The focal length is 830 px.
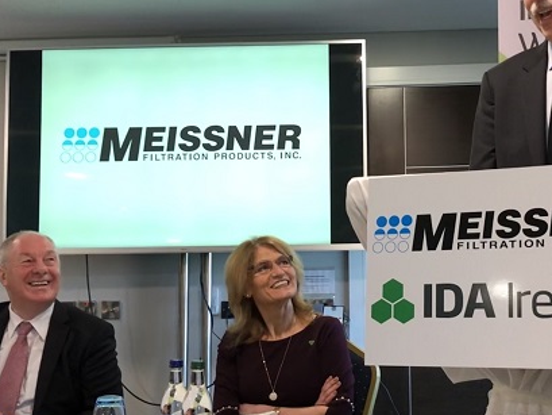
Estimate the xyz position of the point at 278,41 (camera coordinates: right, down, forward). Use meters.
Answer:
(0.02, -0.87, 4.39)

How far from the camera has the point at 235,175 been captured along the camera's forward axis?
4025 mm

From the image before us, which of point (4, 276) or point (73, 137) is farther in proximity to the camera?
point (73, 137)

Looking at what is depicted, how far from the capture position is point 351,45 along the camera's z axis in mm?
3976

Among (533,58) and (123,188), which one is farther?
(123,188)

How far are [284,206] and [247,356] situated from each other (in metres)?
1.26

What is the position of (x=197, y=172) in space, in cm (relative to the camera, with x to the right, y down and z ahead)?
(-37, -17, 405)

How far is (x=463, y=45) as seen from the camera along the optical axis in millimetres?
4291

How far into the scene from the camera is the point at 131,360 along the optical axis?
169 inches

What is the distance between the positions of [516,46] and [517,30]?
54 mm

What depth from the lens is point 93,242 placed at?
409 cm

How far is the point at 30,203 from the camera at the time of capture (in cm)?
415

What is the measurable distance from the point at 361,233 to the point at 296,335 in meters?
1.40

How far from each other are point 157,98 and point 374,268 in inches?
113

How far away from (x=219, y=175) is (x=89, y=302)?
3.25 ft

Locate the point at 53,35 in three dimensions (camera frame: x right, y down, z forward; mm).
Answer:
(-1148, -887, 4450)

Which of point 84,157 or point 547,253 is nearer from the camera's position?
point 547,253

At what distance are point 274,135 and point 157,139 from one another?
0.57 metres

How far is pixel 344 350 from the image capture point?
2753 millimetres

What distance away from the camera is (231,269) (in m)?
3.00

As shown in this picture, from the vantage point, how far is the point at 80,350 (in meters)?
2.71

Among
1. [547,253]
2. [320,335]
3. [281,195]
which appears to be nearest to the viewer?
[547,253]

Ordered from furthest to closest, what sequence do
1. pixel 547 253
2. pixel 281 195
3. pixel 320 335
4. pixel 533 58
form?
pixel 281 195 → pixel 320 335 → pixel 533 58 → pixel 547 253
